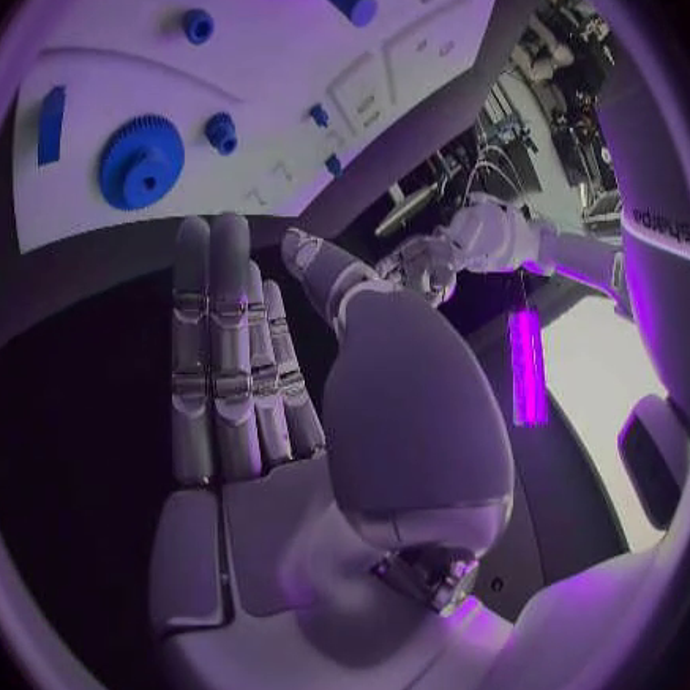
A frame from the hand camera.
Question: If you measured straight from the point at x=180, y=160 to the point at x=406, y=207 with a ruler, what would you get? Give it in cm. Just the number.
Answer: 161.1

Question: Estimate the camera's range to the point at x=202, y=127. Give it in cm. Just the number.
Answer: 9.9

Question: Find the distance between the point at x=202, y=127 and the point at x=269, y=158. Give it in cm. Just the number.
Answer: 9.4

Question: depth from camera for the point at x=269, y=158
Give it in cm. Just the number.
Answer: 18.4

Question: What's the camera-distance offset of the point at x=406, y=207 beyond the point at x=193, y=149? Give it in cm. Just the number.
Answer: 131.2

Question: How far off is the point at x=165, y=149 from whoever took this picture? Give it in cm. Just the number.
Answer: 7.8

